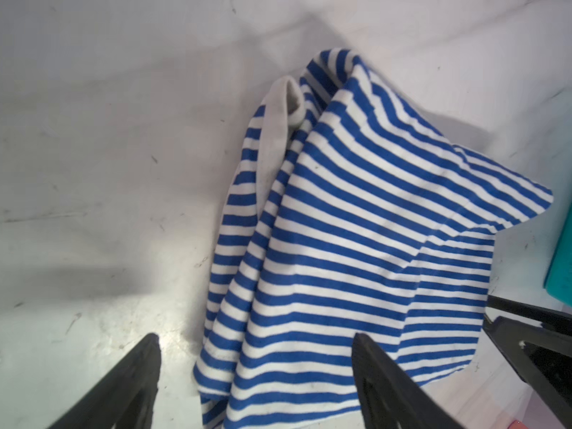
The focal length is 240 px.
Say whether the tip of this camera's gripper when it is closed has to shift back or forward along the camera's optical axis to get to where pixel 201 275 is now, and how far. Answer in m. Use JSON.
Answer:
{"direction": "forward", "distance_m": 0.025}

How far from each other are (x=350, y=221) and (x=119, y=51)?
0.125 meters

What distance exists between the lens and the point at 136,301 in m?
0.105

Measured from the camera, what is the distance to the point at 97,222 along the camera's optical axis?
0.298ft

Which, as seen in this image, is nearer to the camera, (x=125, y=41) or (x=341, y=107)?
(x=125, y=41)

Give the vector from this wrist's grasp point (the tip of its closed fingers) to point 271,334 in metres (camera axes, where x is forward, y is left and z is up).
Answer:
(0.027, -0.004, -0.006)

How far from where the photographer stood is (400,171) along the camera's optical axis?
0.467ft

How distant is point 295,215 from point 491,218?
0.496 ft

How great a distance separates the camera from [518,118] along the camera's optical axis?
0.250 meters

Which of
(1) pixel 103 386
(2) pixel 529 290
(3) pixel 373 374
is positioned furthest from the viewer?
(2) pixel 529 290

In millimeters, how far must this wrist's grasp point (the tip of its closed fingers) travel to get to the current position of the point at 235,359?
35

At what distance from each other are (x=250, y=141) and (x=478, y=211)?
0.522 ft

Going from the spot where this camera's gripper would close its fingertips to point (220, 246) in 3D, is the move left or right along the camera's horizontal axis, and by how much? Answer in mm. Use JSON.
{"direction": "left", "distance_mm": 22}

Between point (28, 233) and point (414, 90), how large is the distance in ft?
0.709

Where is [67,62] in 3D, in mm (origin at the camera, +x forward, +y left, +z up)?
(77, 77, 50)

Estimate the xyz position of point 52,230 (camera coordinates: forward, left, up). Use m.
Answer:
(0.084, 0.090, -0.006)

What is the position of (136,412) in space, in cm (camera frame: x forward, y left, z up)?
(7.6, 5.0, -6.1)

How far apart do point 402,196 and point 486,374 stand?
1.191 feet

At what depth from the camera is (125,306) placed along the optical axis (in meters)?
0.103

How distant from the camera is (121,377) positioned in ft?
0.218

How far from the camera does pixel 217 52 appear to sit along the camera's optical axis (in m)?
0.102

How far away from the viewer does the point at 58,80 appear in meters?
0.076

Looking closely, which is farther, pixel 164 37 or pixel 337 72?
pixel 337 72

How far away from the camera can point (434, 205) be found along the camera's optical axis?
0.157m

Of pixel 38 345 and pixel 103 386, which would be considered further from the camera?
pixel 38 345

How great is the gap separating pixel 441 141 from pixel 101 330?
0.203 m

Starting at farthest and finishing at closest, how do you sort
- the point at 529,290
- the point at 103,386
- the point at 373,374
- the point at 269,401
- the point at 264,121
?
the point at 529,290
the point at 269,401
the point at 264,121
the point at 373,374
the point at 103,386
